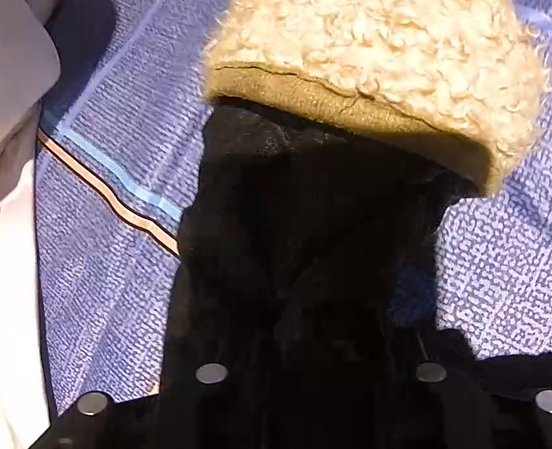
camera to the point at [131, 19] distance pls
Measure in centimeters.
Depth: 21.5 cm.
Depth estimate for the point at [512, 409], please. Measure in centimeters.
About 6.4 cm from the camera.
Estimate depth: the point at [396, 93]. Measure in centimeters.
Maybe 9.2 cm.
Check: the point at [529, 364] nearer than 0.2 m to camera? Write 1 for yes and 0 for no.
1
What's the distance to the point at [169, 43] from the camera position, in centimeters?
Roughly 20.0 cm from the viewpoint.
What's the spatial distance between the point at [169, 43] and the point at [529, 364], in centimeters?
Around 22.8 cm.
